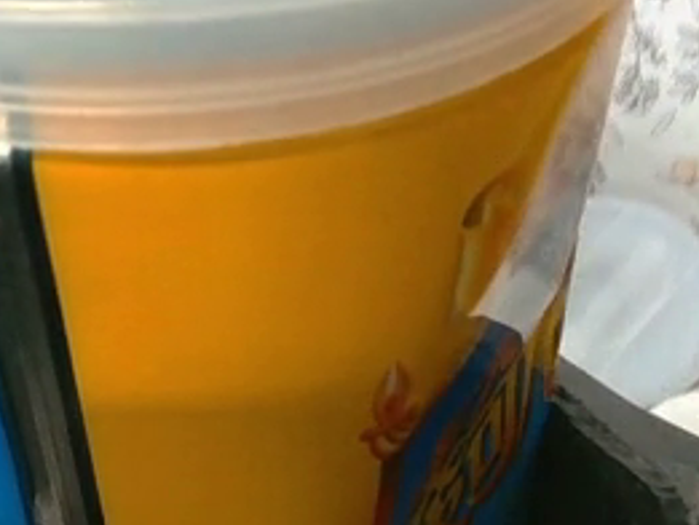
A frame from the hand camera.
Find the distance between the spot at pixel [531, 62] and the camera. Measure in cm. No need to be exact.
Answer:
6 cm
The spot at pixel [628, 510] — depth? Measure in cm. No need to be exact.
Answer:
9 cm
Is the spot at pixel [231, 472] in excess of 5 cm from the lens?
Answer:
Yes
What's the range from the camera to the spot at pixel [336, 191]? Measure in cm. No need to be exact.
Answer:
6 cm
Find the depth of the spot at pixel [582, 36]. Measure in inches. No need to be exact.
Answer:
3 in
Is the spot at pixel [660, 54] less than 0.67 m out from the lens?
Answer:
Yes
